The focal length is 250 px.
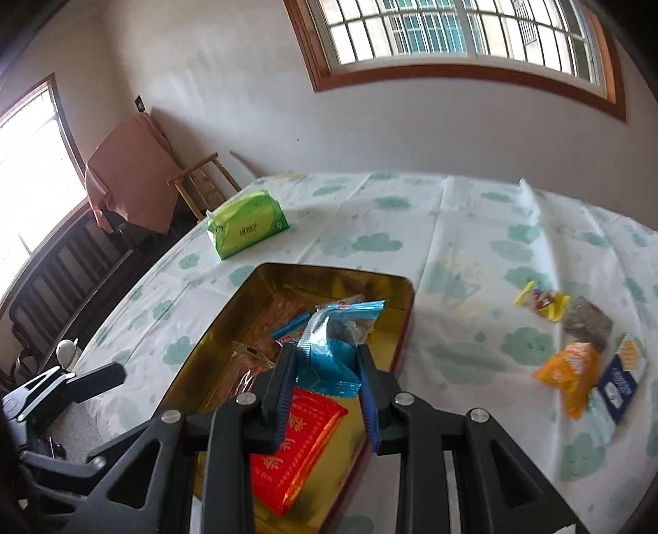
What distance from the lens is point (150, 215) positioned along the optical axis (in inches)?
68.41

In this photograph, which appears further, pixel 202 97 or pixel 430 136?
pixel 202 97

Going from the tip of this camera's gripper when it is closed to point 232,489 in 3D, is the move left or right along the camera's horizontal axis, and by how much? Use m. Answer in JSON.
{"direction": "left", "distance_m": 0.023}

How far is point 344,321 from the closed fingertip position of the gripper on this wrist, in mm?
22

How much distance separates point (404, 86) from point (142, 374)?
1.260m

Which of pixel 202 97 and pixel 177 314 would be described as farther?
pixel 202 97

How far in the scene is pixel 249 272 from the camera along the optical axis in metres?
0.371

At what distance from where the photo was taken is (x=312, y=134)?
46.64 inches

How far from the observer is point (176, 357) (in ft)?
0.927

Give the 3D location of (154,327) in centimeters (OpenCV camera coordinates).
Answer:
(-27.4, 7.1, 33.7)

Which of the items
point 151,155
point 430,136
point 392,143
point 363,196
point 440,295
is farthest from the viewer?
point 151,155

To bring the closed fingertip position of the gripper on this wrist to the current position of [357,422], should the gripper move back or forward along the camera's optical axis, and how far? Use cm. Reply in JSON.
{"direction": "forward", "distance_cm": 5.5}

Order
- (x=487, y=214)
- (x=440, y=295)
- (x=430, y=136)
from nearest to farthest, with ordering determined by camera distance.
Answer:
(x=440, y=295), (x=487, y=214), (x=430, y=136)

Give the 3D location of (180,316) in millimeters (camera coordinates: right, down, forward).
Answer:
(-220, 49, 341)

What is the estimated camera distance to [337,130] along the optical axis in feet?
3.635

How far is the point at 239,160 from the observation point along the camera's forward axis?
154.8 cm

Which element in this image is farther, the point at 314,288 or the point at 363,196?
the point at 363,196

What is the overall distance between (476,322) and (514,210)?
0.255 m

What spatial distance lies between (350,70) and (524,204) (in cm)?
105.4

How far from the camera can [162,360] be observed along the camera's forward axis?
28.4cm

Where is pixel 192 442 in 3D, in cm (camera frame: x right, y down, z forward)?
(-4.2, 5.1, 6.2)

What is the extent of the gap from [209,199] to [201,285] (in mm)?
1404

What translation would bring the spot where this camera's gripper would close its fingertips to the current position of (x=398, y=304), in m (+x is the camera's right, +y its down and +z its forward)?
(0.072, -0.017, 0.113)

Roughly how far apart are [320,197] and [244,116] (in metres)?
1.254

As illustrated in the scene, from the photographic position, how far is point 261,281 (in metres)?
0.291

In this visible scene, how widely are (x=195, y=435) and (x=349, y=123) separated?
51.45 inches

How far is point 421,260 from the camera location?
0.297 meters
